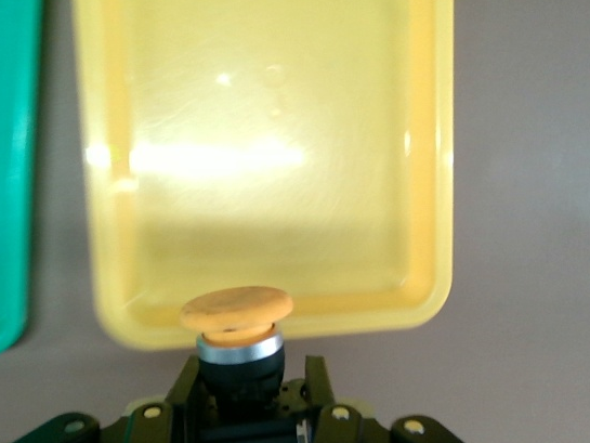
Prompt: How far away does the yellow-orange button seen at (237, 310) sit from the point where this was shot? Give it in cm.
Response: 13.7

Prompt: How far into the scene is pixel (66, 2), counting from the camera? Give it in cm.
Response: 29.4

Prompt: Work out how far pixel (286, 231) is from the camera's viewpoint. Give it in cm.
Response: 33.2

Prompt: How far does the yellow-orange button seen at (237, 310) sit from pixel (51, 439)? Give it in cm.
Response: 6.1

